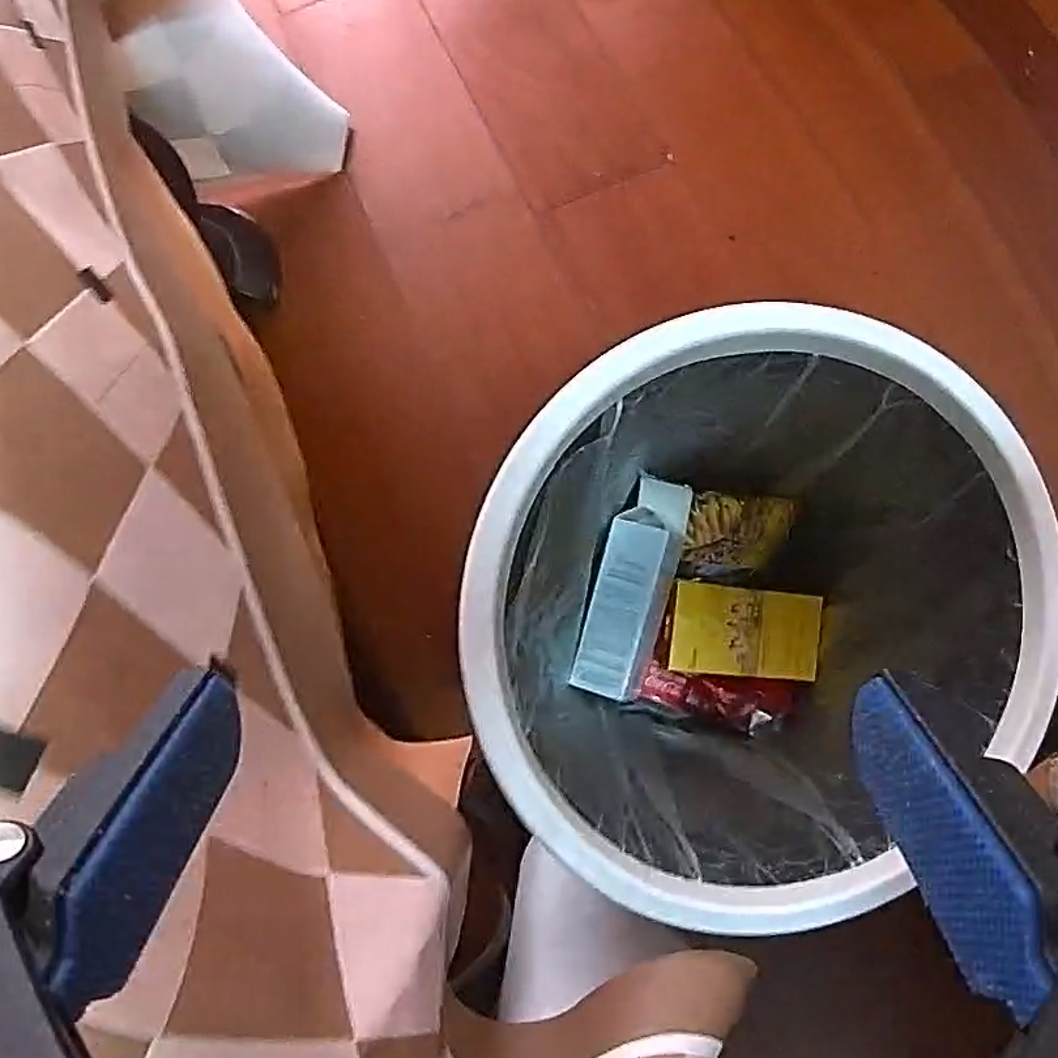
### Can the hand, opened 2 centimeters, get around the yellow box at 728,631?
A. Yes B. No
B

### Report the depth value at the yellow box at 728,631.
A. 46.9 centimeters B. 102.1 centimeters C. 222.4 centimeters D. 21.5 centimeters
A

